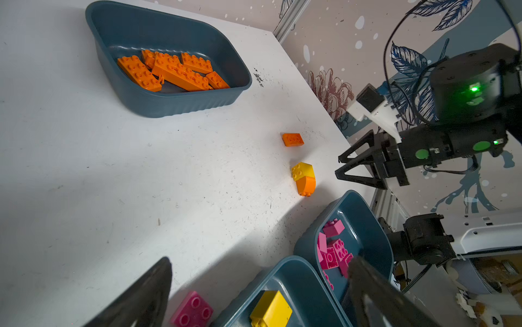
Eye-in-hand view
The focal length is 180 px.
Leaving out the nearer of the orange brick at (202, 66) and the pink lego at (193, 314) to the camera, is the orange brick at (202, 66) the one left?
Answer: yes
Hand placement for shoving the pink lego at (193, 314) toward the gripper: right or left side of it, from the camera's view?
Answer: left
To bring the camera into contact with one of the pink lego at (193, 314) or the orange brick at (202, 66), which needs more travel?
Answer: the orange brick
